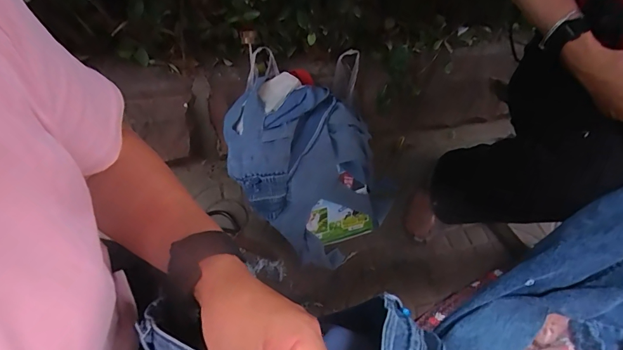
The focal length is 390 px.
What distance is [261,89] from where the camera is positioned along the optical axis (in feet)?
2.66

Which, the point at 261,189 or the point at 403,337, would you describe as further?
the point at 261,189

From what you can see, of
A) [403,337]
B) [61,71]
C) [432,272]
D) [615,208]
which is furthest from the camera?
[432,272]

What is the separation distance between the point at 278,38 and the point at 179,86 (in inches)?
9.89

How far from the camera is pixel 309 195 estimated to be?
82.1 centimetres

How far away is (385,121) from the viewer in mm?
1012

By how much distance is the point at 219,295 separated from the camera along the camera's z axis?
266 mm

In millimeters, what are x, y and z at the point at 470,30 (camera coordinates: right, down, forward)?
(418, -382, 1024)

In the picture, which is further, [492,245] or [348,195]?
[492,245]

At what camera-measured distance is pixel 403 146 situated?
1.12m

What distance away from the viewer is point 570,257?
0.43 metres

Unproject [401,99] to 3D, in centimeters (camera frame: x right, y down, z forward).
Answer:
(21.4, -17.8, 92.1)

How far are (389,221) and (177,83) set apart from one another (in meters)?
0.58

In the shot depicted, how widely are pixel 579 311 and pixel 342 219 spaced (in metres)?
0.46

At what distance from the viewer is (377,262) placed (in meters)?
0.89

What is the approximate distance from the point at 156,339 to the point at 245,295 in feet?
0.27

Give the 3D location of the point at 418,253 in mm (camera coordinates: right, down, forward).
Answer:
(246, 182, 895)

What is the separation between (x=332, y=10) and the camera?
2.498ft

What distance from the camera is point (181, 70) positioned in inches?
32.77

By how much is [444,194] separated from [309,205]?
0.28m

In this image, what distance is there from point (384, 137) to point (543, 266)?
2.289ft

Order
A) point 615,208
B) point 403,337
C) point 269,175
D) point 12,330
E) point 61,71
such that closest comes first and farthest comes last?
point 12,330
point 61,71
point 403,337
point 615,208
point 269,175

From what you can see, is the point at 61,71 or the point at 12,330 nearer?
the point at 12,330
